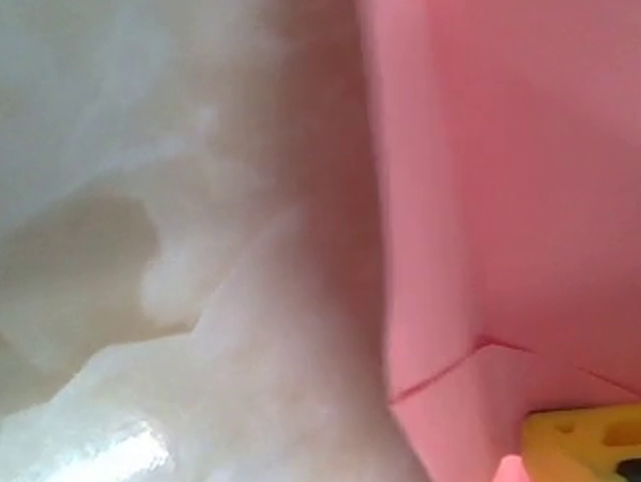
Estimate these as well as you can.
Operator: At what distance from the camera does the surface at x=99, y=441 appear (metres)? Use a full sentence.
Robot: The picture puts the surface at x=99, y=441 at a depth of 0.124 metres.
Operator: At what distance from the camera does the surface at x=259, y=465 appear (metres)? Use a full sentence.
Robot: The picture puts the surface at x=259, y=465 at a depth of 0.149 metres.
Operator: At what distance from the camera does the surface at x=42, y=394 appear (metres)? Use a full sentence.
Robot: The picture puts the surface at x=42, y=394 at a depth of 0.117 metres.
Operator: At what distance from the camera does the surface at x=509, y=368 appear (metres)? Use a full sentence.
Robot: The picture puts the surface at x=509, y=368 at a depth of 0.175 metres.
Operator: At what distance from the camera does the surface at x=54, y=328 appear (metres)? Use a full sentence.
Robot: The picture puts the surface at x=54, y=328 at a depth of 0.117 metres.
Operator: At what distance from the camera does the surface at x=314, y=60 appear (metres)? Use a full sentence.
Robot: The picture puts the surface at x=314, y=60 at a depth of 0.148 metres.
Operator: What's the distance to the surface at x=446, y=457 from the camera position (metres)? Use a full sentence.
Robot: The surface at x=446, y=457 lies at roughly 0.171 metres from the camera.
Operator: how far the surface at x=259, y=465 from the surface at x=42, y=394
I need it in metres. Use a full sentence.
Robot: The surface at x=42, y=394 lies at a distance from the surface at x=259, y=465 of about 0.048 metres.
